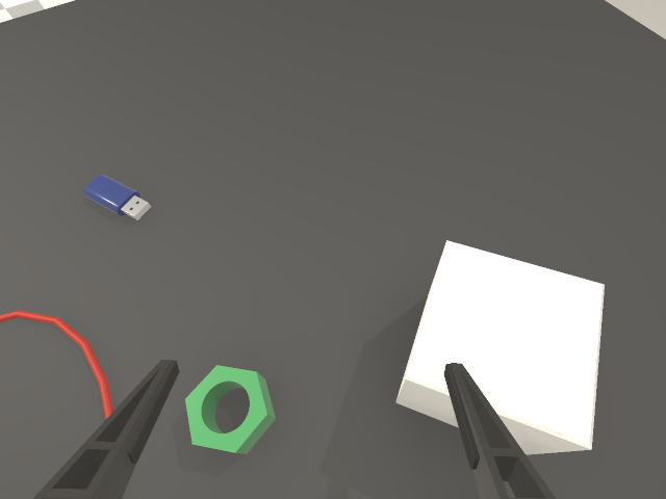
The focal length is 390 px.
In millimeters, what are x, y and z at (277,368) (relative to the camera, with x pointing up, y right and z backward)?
(-57, -27, -186)

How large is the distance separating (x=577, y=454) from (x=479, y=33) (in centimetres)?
28.9

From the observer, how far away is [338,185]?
0.781ft

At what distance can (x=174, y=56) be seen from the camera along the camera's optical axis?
1.044 ft

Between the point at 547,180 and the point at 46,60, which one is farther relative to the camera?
the point at 46,60

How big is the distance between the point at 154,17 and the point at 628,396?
43.9 cm

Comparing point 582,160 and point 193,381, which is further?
point 582,160

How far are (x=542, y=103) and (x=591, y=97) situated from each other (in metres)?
0.03

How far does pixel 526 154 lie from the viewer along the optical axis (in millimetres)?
238

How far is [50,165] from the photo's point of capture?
10.52 inches

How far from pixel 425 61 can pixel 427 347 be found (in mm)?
238

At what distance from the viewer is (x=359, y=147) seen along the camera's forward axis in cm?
25.2

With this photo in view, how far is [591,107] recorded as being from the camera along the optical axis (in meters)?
0.25

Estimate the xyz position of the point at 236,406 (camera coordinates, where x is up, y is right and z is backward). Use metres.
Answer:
(-0.073, -0.045, -0.179)

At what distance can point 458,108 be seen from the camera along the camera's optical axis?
0.26m

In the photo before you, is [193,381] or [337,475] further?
[193,381]

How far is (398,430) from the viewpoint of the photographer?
0.554ft
